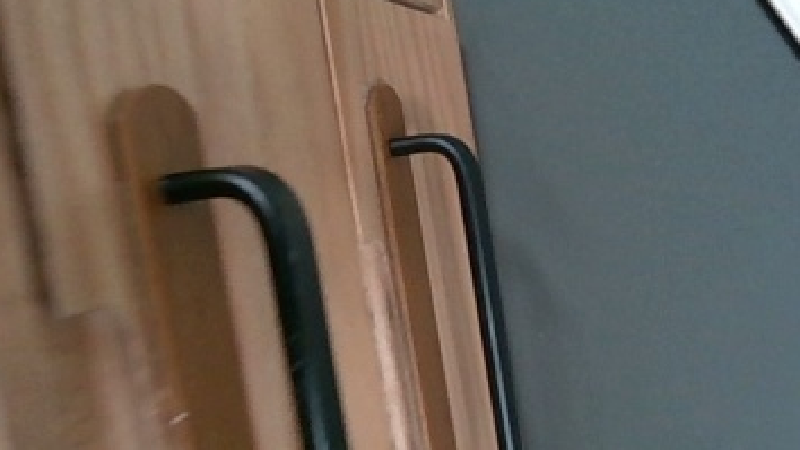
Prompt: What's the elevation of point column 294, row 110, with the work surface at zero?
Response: About 0.195 m.

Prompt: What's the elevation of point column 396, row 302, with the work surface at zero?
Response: About 0.148 m.

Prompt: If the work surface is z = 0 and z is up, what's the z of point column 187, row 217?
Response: About 0.263 m.

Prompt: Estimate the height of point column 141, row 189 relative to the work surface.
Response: About 0.276 m.

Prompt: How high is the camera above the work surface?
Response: About 0.445 m.

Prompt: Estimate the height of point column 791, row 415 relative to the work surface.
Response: About 0.000 m.

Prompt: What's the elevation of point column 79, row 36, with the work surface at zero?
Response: About 0.284 m.

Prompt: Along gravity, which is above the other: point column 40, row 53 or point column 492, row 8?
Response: Point column 40, row 53.

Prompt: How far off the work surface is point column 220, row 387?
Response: About 0.265 m.

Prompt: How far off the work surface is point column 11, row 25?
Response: About 0.303 m.

